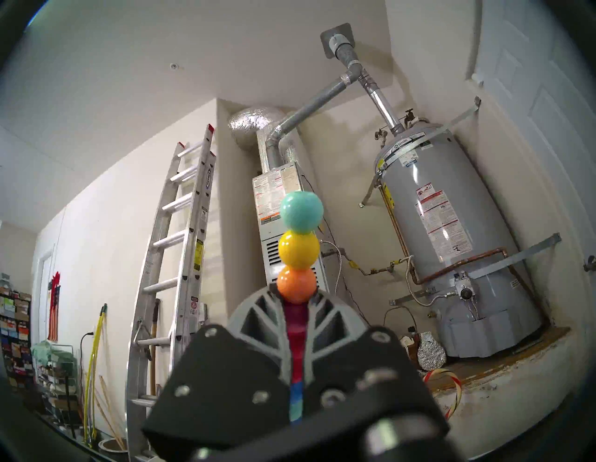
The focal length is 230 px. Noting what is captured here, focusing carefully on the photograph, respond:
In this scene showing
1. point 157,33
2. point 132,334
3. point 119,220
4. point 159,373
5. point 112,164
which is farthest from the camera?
point 112,164

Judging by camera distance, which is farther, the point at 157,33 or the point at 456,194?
the point at 157,33

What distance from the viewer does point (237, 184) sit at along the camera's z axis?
6.627 ft

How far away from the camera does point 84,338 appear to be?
1.756 m

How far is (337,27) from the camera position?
1760 mm

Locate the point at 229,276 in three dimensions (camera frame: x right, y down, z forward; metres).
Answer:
(-0.433, 0.332, 1.487)

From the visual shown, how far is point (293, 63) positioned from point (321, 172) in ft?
3.564

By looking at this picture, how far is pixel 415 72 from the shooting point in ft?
5.782

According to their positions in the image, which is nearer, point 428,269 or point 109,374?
point 428,269

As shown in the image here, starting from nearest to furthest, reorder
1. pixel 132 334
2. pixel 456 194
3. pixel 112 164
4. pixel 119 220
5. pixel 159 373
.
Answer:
1. pixel 132 334
2. pixel 456 194
3. pixel 159 373
4. pixel 119 220
5. pixel 112 164

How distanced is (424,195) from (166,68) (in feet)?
7.776

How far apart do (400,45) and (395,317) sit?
234.3cm

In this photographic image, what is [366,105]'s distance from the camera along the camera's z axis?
8.003 feet

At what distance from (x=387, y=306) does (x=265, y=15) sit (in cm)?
254.8

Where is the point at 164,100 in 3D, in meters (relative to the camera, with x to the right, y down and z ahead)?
(-1.310, -1.267, 2.075)

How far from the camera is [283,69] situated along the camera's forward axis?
2072 millimetres

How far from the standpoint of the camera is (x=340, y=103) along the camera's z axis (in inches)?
101.26

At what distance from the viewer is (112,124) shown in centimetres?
211.9

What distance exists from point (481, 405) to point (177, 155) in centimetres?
265.4

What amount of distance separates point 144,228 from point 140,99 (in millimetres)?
1308

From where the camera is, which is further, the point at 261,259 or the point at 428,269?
the point at 261,259

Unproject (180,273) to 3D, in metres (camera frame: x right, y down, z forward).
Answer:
(-0.597, 0.246, 1.146)

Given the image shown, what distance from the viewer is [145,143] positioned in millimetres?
2417
